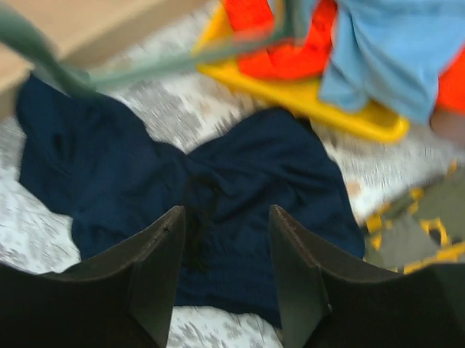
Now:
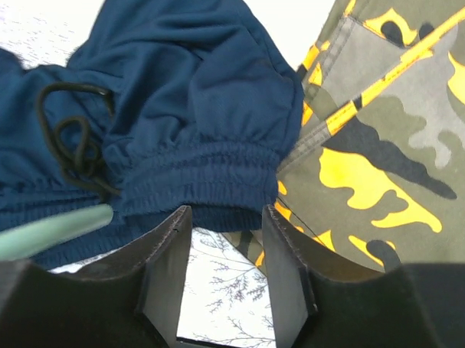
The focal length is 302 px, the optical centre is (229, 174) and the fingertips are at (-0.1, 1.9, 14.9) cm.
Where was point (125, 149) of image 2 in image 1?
[222, 240]
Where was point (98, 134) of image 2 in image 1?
[198, 217]
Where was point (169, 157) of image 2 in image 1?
[260, 264]
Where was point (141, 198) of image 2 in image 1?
[227, 284]
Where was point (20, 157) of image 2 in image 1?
[139, 218]
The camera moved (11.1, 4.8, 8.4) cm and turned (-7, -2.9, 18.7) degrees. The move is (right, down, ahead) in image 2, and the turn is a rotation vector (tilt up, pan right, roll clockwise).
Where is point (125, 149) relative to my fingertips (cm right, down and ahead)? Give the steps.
In image 1: (222, 240)
Lens distortion: small
Corrected for the turn = (222, 240) rotated by (7, 2.9, -18.7) degrees = (252, 199)
Parallax in x = 252 − 125 = 127 px
Pixels from centre = 252 − 229 = 23 px
Depth = (focal length × move right − pixels from centre × move ahead) ÷ parallax = (302 × 11.1 − 23 × 8.4) ÷ 127 = (3352.2 − 193.2) ÷ 127 = 3159 ÷ 127 = 24.9 cm
Right of the camera = (x − centre x) × depth ÷ focal length = (125 − 229) × 24.9 ÷ 302 = -8.6 cm
Down from the camera = (y − centre y) × depth ÷ focal length = (149 − 174) × 24.9 ÷ 302 = -2.1 cm
From the fingertips = (right, down, depth) − fingertips = (-8.6, -2.1, 24.9) − (-0.1, 1.9, 14.9) = (-8.5, -4.0, 10.0) cm
Between the fingers? no
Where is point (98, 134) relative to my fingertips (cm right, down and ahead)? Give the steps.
In image 1: (198, 217)
Lens distortion: small
Corrected for the turn = (198, 217) rotated by (7, 2.9, -18.7) degrees = (223, 185)
Parallax in x = 223 − 98 = 125 px
Pixels from centre = 223 − 229 = -6 px
Depth = (focal length × move right − pixels from centre × move ahead) ÷ parallax = (302 × 11.1 − (-6) × 8.4) ÷ 125 = (3352.2 − (-50.4)) ÷ 125 = 3402.6 ÷ 125 = 27.2 cm
Right of the camera = (x − centre x) × depth ÷ focal length = (98 − 229) × 27.2 ÷ 302 = -11.8 cm
Down from the camera = (y − centre y) × depth ÷ focal length = (134 − 174) × 27.2 ÷ 302 = -3.6 cm
From the fingertips = (right, down, depth) − fingertips = (-11.8, -3.6, 27.2) − (-0.1, 1.9, 14.9) = (-11.7, -5.5, 12.3) cm
Between the fingers? no
